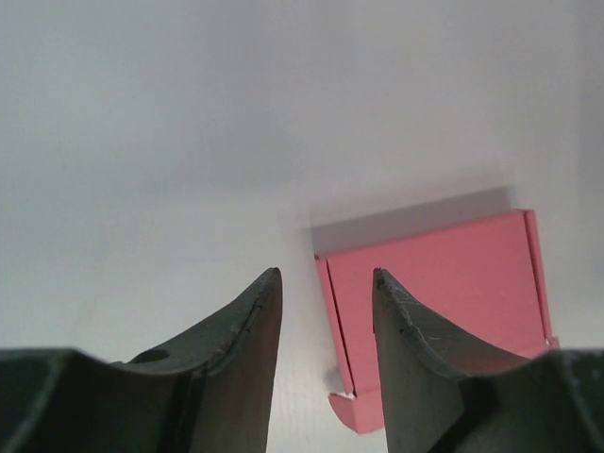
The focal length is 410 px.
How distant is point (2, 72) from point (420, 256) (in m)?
0.25

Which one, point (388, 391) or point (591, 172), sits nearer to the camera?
point (388, 391)

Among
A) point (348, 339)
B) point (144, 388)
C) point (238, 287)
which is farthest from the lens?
point (238, 287)

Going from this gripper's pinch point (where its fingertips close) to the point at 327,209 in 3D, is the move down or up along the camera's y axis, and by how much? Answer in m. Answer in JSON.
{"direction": "up", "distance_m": 0.029}

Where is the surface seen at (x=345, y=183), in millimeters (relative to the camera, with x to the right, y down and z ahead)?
(27, -26, 242)

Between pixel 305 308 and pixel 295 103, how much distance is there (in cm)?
12.2

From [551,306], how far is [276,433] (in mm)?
195

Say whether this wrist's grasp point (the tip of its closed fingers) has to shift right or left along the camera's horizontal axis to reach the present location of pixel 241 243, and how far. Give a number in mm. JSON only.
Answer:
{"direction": "left", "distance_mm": 45}

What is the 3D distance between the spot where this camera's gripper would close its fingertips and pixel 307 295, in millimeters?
100

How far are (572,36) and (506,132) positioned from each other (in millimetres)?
73

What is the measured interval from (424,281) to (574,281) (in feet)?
0.38

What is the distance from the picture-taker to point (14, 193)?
0.23 metres

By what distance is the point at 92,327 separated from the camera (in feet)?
0.80

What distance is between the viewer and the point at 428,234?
22.1cm

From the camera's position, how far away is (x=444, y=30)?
9.31 inches

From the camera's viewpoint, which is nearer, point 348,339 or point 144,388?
point 144,388

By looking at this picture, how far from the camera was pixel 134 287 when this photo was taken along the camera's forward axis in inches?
9.54

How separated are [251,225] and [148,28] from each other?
0.403ft

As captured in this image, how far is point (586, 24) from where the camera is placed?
239 mm

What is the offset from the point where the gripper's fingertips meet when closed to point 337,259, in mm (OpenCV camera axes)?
(10, -1, 71)

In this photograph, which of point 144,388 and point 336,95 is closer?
point 144,388

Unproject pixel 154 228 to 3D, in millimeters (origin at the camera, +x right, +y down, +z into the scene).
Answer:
(-85, 1, 240)

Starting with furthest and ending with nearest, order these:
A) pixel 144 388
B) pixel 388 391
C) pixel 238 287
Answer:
pixel 238 287 > pixel 388 391 > pixel 144 388

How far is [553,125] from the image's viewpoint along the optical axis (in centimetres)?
24.3

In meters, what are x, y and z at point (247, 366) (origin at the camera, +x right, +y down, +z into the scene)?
(-0.011, 0.029, 0.084)

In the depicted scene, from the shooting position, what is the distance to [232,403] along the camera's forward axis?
7.3 cm

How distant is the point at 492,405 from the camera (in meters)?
0.04
